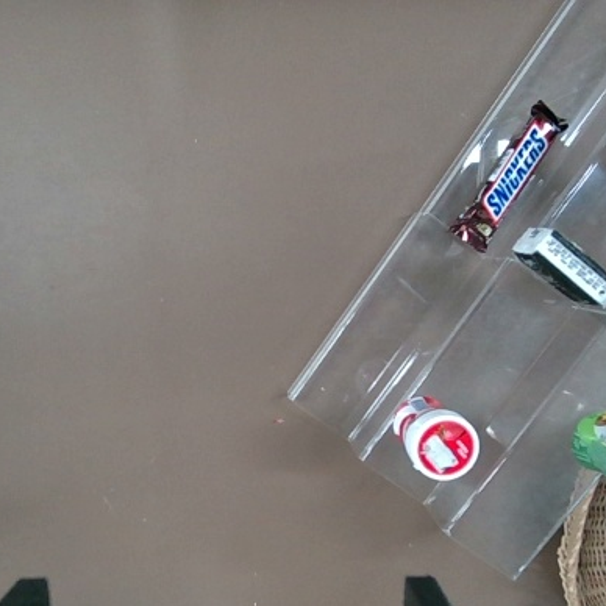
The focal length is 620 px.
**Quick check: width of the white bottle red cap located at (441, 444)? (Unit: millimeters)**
47 mm

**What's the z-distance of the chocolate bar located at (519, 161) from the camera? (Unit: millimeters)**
509 mm

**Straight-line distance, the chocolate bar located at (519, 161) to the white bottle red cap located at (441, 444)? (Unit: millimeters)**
249 mm

